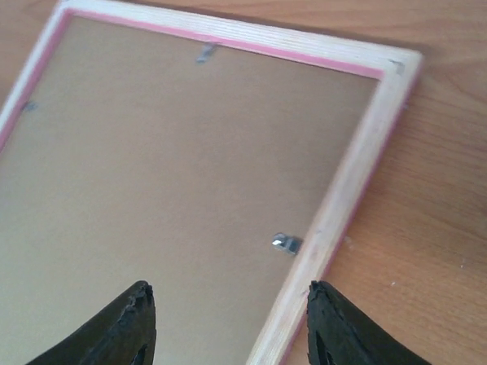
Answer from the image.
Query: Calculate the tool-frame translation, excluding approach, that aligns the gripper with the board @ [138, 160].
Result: 2.9 inches to the left and 1.1 inches down
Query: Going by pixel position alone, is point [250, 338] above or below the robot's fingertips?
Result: below
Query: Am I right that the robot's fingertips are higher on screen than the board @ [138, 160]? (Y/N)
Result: N
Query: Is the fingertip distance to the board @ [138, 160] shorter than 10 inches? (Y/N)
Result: Y
